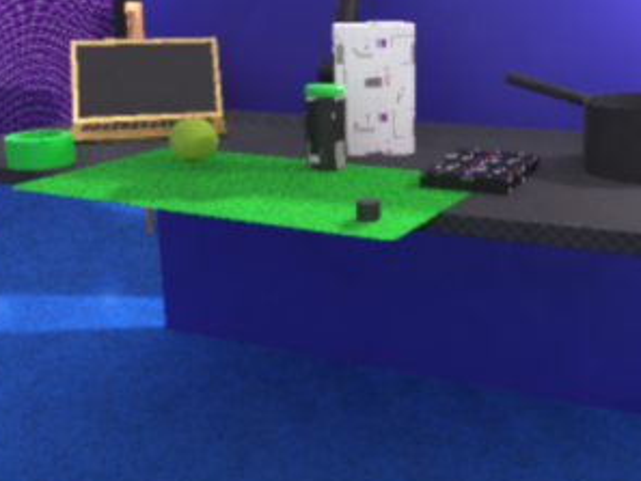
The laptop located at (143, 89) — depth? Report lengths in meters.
Around 1.87 m
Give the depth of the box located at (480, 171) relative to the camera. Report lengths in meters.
Around 1.21 m
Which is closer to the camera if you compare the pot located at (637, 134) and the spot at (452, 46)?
The pot located at (637, 134)
